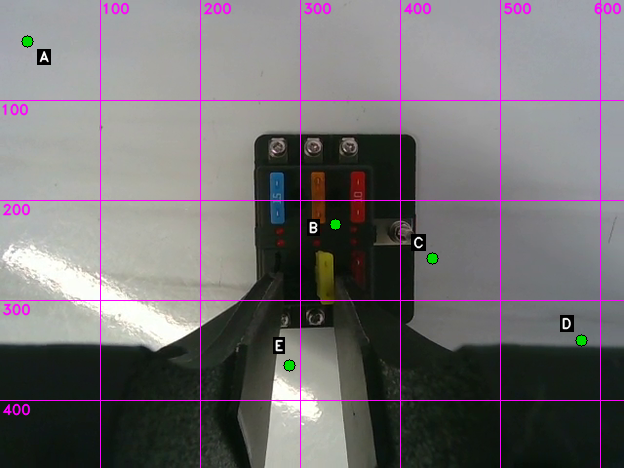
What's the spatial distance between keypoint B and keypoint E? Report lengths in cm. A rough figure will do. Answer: From keypoint B to keypoint E it is 7 centimetres.
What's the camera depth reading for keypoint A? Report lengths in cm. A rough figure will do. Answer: The range from the camera to keypoint A is 15 centimetres.
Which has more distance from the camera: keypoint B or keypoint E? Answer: Of keypoint E and keypoint B, the one with the larger depth is keypoint E.
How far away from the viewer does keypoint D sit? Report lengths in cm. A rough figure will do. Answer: The camera's distance to keypoint D comes out to 18 centimetres.
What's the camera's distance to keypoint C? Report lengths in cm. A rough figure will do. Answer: Looking through the camera, keypoint C is about 17 centimetres away.
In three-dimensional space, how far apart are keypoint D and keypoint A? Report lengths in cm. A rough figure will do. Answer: The segment joining keypoint D and keypoint A has a length of 28 centimetres.
